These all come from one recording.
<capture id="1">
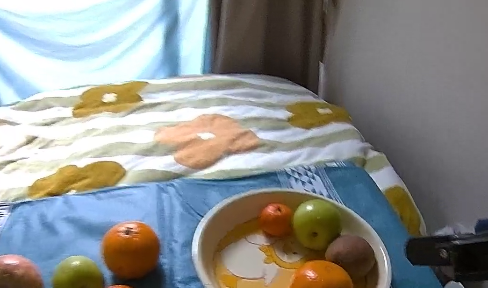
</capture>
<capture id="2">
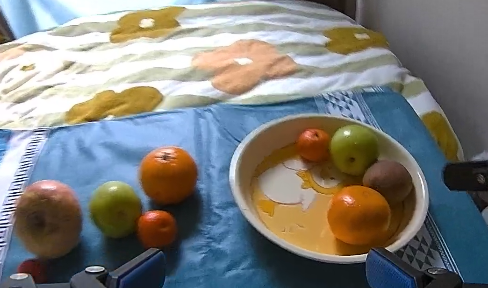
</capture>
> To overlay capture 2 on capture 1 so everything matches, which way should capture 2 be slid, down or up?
down
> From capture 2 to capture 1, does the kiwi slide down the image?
yes
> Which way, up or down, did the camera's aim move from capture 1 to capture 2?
down
